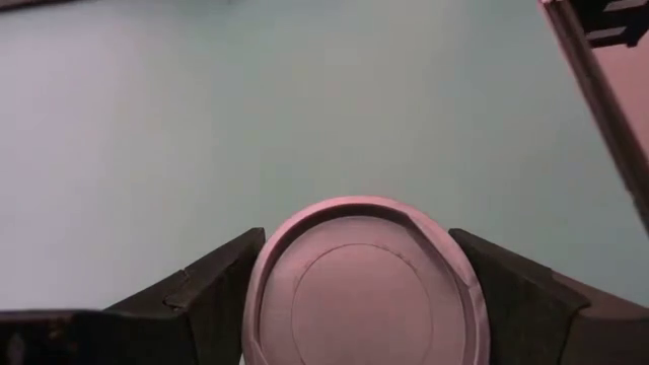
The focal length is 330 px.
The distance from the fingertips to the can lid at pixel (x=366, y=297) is 0.022 metres.
